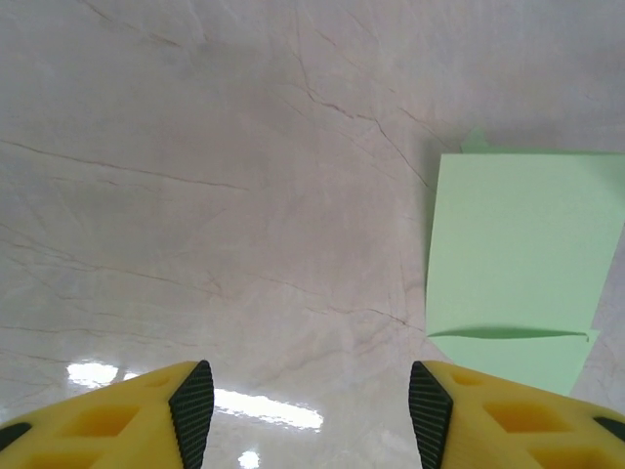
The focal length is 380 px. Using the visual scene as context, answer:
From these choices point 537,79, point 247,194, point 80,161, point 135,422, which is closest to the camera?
point 135,422

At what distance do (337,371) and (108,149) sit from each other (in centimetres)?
13.7

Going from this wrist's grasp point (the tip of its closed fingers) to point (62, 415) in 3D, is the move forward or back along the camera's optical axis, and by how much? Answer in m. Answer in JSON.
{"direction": "back", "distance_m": 0.028}

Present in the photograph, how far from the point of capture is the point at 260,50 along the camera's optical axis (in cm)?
15.5

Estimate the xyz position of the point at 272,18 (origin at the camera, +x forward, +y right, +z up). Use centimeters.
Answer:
(15.6, -1.4, 8.9)

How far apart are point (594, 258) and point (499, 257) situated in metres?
0.050

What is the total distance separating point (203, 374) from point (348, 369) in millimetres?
114

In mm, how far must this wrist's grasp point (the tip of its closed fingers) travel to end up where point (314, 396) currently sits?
96

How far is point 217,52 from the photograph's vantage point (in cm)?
14.8

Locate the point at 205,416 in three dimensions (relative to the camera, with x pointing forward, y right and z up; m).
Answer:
(0.089, -0.024, -0.042)

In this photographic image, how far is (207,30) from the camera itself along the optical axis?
0.146 meters

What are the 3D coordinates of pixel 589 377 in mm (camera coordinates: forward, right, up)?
(277, 206, -104)

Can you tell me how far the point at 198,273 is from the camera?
0.500ft

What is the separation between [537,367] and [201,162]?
0.734 ft

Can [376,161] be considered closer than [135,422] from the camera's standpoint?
No

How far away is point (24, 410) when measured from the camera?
13.1cm

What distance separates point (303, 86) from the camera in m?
0.164

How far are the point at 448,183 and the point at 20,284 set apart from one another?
0.183 meters

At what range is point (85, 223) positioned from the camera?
13.4 centimetres

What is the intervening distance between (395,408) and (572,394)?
0.159m

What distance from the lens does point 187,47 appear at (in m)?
0.143

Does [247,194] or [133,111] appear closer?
[133,111]

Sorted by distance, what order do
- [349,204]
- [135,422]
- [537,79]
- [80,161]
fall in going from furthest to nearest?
1. [537,79]
2. [349,204]
3. [80,161]
4. [135,422]

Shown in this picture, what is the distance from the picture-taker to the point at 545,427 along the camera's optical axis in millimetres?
65

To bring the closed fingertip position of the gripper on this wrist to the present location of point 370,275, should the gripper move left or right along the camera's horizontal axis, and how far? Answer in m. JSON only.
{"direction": "right", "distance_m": 0.030}

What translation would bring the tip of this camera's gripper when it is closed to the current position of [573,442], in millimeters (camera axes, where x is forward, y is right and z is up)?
(-36, 39, 4)

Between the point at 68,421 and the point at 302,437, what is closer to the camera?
the point at 68,421
